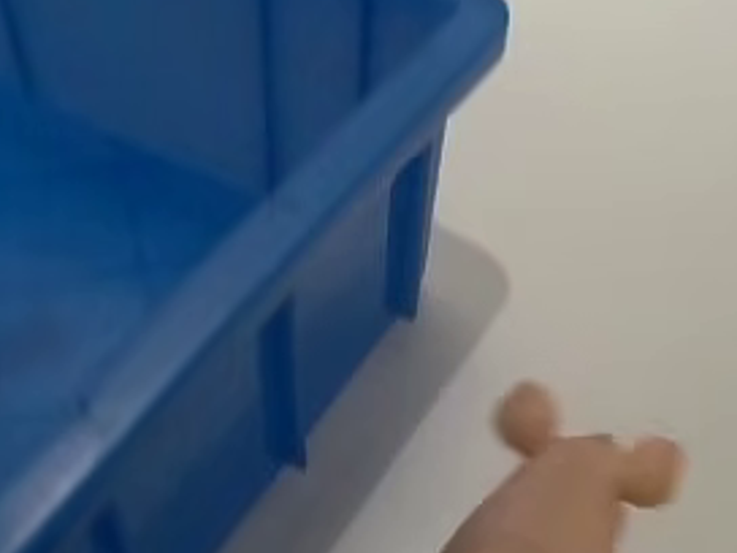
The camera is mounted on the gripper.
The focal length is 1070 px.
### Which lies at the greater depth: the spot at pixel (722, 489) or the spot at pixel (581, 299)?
The spot at pixel (581, 299)

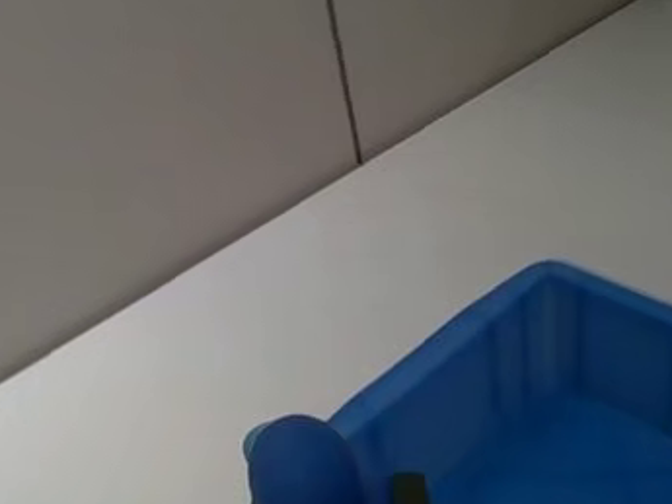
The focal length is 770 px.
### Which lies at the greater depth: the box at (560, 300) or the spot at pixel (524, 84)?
The spot at pixel (524, 84)

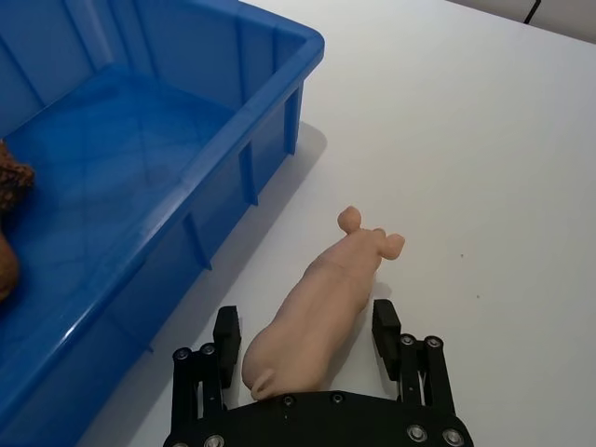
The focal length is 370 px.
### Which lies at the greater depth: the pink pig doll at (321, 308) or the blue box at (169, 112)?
The blue box

